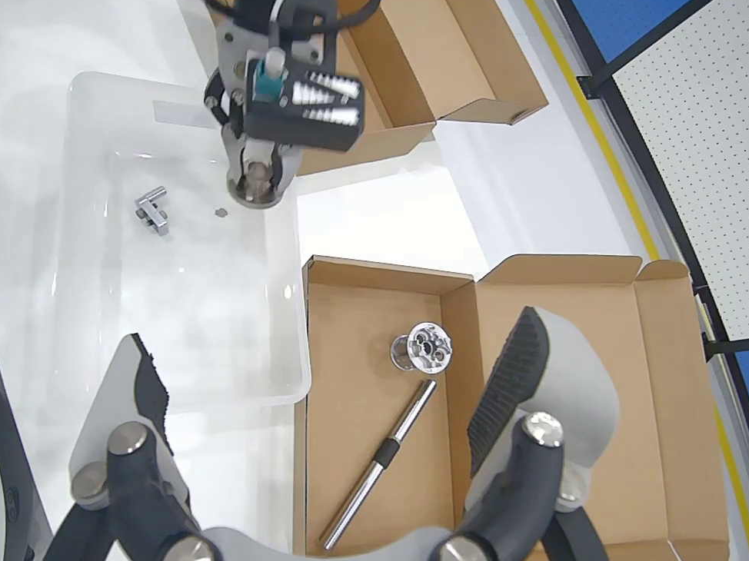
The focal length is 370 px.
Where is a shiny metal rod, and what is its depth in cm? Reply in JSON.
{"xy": [383, 456], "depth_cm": 41.5}
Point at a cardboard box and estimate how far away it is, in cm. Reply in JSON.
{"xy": [657, 506], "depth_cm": 38.6}
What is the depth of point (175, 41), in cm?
44.4
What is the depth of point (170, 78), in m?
0.430
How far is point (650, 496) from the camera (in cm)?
39.0
